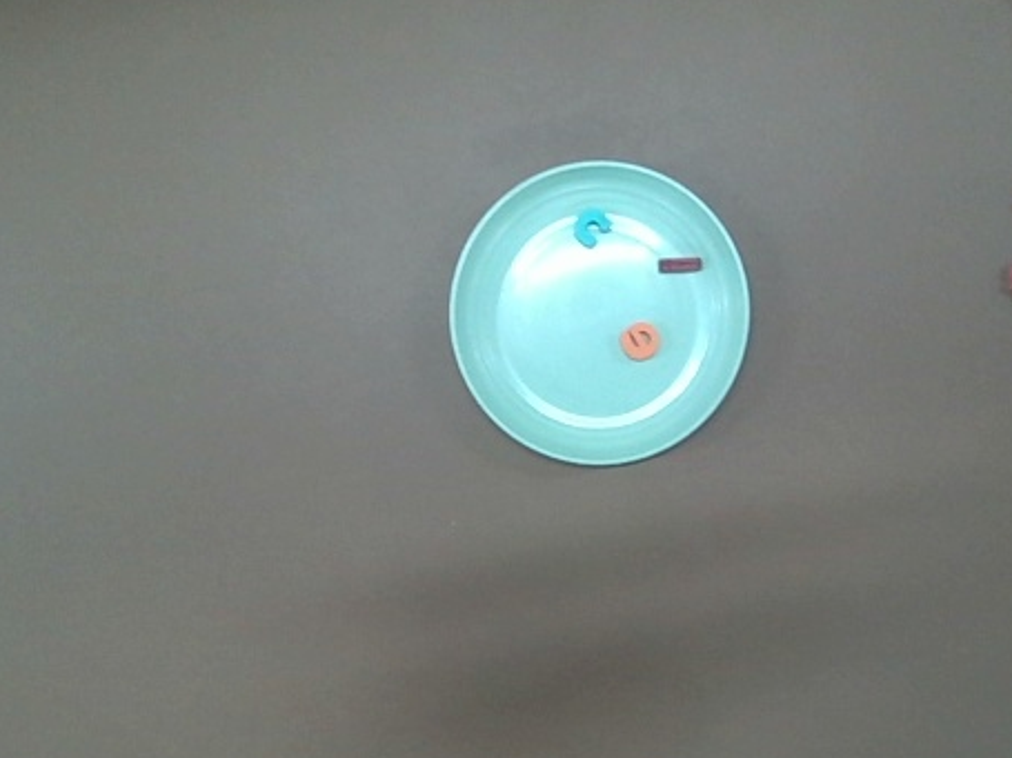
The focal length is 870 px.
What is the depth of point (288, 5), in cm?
56.5
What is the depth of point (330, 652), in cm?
63.1
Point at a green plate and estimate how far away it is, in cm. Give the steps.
Location: (559, 276)
Opposite edges: (599, 163), (599, 463)
Size in the image = 463 − 163 = 300 px
Actual size ≈ 19.6 cm
Depth = focal length × actual size ÷ size in the image = 870 × 19.6 ÷ 300 = 56.8 cm
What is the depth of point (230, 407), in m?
0.606
